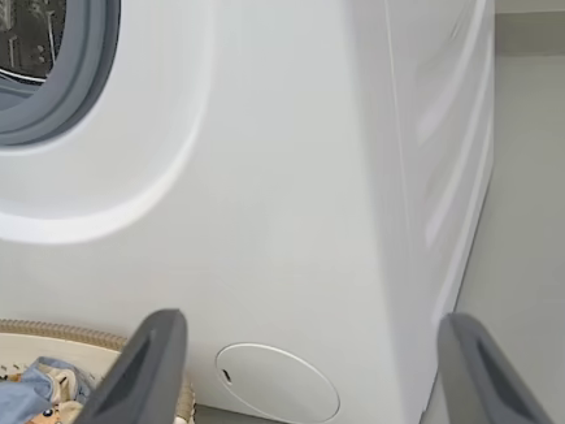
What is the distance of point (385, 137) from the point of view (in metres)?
0.349

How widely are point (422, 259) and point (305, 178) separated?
0.149m

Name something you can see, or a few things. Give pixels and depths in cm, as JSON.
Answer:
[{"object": "washing machine", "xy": [268, 148], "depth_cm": 35.0}]

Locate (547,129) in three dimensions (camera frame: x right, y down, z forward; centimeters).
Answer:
(34.8, -10.8, 84.3)

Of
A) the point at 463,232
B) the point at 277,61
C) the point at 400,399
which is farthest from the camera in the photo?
the point at 463,232

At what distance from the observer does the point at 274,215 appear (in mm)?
381

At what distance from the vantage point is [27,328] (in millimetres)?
538

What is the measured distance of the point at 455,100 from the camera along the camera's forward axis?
521mm

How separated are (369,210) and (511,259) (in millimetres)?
374

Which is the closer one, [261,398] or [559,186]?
[261,398]

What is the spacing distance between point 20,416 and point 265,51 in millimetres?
353

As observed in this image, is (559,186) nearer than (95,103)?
No

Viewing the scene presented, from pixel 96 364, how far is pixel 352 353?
21.4 cm

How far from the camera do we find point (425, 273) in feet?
1.558

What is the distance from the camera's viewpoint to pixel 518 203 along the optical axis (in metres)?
0.738

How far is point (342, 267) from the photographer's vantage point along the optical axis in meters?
0.387

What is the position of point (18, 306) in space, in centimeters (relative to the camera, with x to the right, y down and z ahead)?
(-23.5, 8.4, 57.3)

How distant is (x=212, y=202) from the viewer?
0.393m
